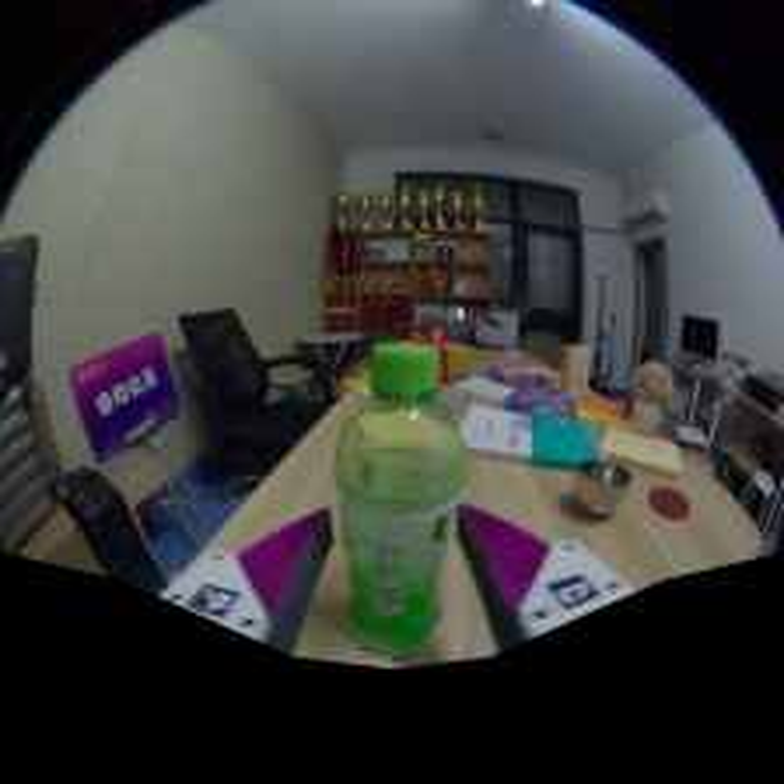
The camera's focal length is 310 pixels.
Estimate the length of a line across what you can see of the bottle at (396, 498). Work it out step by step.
Actual size ≈ 5.3 cm
Edge pixels: (337, 498), (460, 498)
Size in the image = 460 - 337 = 123 px
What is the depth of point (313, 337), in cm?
286.5
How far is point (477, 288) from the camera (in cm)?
315.4
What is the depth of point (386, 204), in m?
2.93
